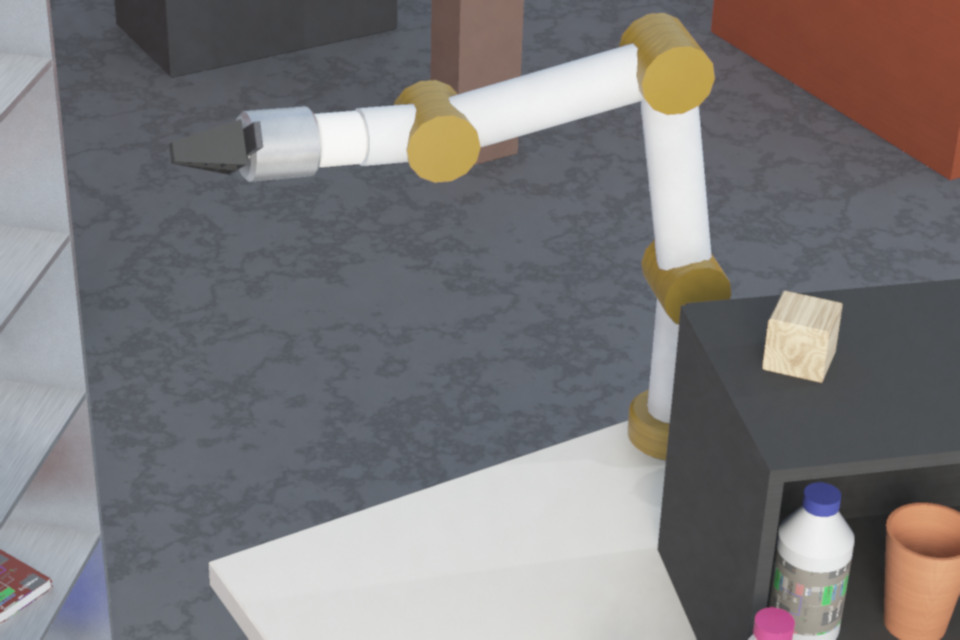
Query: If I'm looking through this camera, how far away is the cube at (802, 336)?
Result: 1.52 m
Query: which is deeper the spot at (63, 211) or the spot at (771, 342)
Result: The spot at (63, 211)
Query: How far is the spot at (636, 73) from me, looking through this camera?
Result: 1.66 m
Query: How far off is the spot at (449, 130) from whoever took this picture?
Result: 1.67 m
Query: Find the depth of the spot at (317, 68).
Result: 4.15 m
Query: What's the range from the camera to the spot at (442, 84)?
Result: 1.72 m
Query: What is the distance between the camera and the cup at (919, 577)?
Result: 1.61 m
